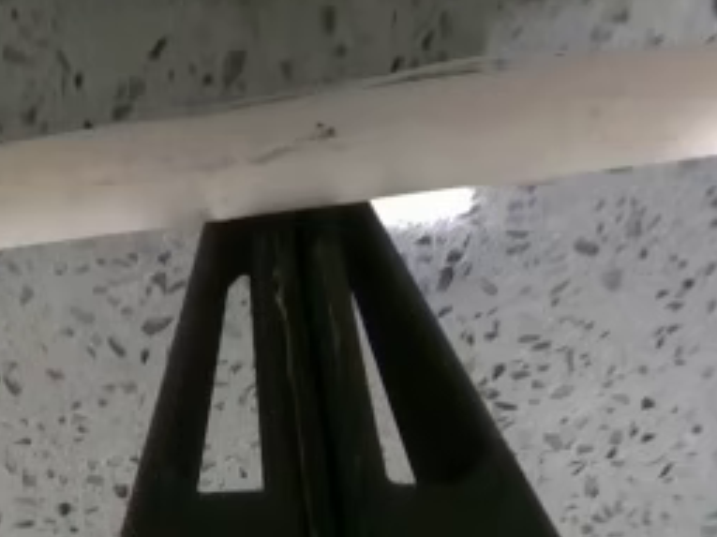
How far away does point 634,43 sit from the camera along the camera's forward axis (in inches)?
5.45

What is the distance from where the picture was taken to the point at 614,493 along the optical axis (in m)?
0.183

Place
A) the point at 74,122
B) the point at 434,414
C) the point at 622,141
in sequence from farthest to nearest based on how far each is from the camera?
the point at 74,122, the point at 622,141, the point at 434,414

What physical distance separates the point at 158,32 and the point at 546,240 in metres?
0.070

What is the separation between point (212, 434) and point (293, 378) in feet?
0.260

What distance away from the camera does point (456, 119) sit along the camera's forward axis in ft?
0.359

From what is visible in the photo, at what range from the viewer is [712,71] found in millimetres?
112

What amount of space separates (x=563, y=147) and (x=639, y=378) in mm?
72

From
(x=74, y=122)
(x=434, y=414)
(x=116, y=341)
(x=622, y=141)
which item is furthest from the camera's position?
(x=116, y=341)

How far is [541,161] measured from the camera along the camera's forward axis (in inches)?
4.39

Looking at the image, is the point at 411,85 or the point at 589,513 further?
the point at 589,513

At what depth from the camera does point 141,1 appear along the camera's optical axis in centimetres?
12.5

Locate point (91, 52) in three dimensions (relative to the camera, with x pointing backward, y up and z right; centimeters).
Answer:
(-12.7, 3.2, -3.9)

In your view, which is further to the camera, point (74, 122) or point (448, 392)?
point (74, 122)

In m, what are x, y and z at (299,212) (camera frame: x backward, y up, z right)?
(-0.111, 0.007, -0.007)

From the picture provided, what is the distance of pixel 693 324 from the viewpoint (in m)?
0.165

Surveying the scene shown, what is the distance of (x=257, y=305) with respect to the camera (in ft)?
0.327

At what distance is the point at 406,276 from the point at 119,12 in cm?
5.8

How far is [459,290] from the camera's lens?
0.156m

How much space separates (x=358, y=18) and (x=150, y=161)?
4.0cm

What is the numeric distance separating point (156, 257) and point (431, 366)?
68 millimetres

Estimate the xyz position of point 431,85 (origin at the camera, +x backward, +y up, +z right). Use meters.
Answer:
(-0.112, 0.022, 0.008)

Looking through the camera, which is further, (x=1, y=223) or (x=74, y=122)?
(x=74, y=122)
